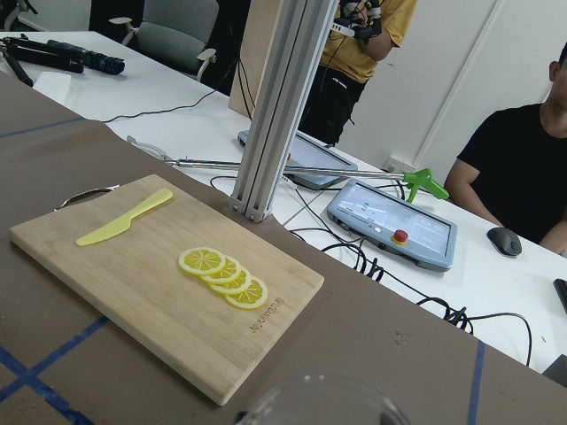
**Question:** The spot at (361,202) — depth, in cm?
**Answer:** 100.2 cm

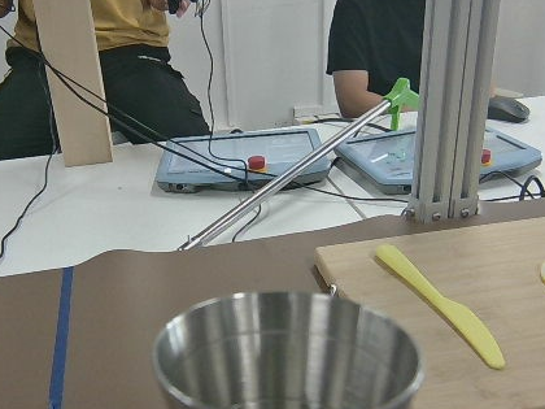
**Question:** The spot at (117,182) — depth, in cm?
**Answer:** 107.5 cm

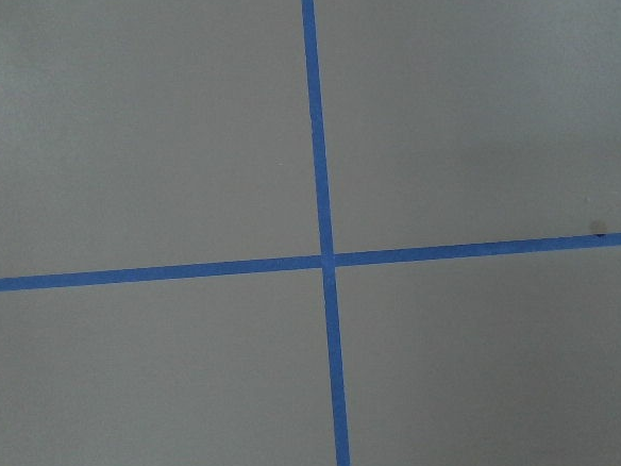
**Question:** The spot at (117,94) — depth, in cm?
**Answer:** 39.6 cm

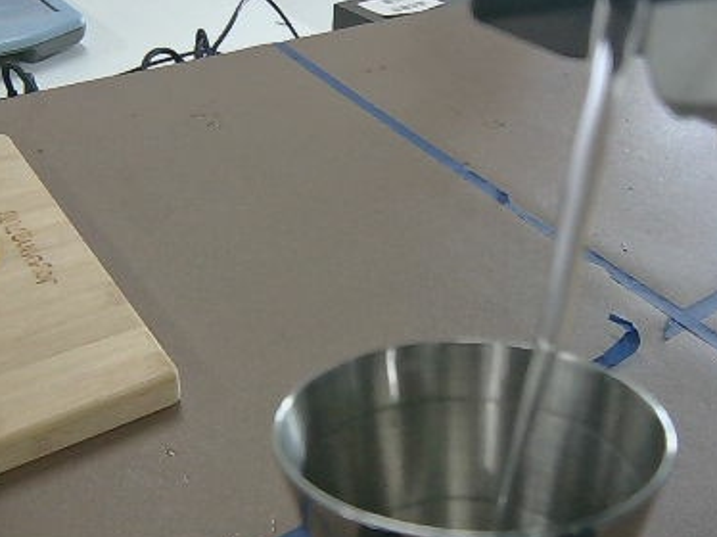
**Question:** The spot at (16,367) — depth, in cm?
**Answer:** 37.2 cm

